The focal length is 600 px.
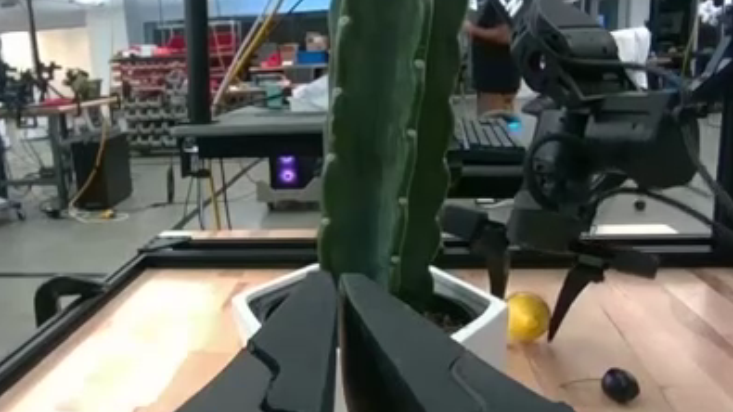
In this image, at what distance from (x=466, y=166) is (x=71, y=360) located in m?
0.859

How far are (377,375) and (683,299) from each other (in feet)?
2.444

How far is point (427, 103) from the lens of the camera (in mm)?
301

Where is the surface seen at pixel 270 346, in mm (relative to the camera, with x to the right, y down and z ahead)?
(-12, 18, 75)

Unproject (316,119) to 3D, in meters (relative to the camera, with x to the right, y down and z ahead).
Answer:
(-0.119, -0.199, 1.378)

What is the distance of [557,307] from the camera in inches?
23.92

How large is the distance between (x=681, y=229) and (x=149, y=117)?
4.754 meters

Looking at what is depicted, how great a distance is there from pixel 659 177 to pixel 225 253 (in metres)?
0.573

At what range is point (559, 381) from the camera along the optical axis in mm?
556

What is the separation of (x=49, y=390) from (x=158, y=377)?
99mm

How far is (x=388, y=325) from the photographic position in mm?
83

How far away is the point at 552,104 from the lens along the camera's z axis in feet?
1.799

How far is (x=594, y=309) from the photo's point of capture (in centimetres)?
70.7

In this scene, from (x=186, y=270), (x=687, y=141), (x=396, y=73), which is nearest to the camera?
(x=396, y=73)

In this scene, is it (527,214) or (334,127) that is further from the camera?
(527,214)

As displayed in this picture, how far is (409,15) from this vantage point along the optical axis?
27.4 cm

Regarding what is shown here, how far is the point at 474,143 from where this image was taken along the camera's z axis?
1262 mm

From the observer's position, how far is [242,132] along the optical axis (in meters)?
1.276

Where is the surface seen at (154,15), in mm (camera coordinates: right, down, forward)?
(-1929, -1736, 5222)

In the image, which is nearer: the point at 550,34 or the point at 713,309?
the point at 550,34

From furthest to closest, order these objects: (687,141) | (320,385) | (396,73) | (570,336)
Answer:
(570,336), (687,141), (396,73), (320,385)

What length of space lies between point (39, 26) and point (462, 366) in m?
5.947

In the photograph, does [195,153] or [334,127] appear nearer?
[334,127]
